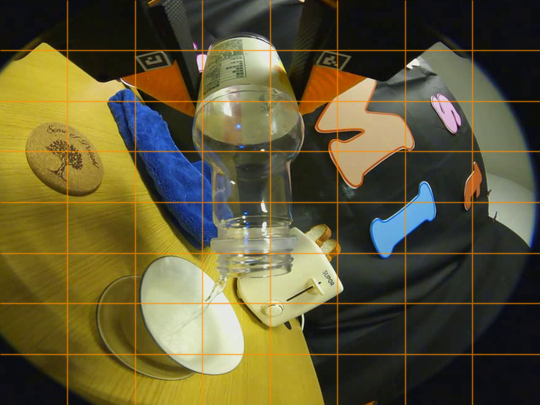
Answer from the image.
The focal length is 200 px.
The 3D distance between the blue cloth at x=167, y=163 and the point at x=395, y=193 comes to 67.8 centimetres.
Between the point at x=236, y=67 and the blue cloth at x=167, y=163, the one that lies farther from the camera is the blue cloth at x=167, y=163.
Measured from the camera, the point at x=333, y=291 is 35.1 centimetres away.
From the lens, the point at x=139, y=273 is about 16.1 centimetres away.
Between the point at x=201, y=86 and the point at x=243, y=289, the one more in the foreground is the point at x=201, y=86.
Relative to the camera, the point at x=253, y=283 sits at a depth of 38.2 centimetres.
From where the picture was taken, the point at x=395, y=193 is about 58.8 centimetres away.
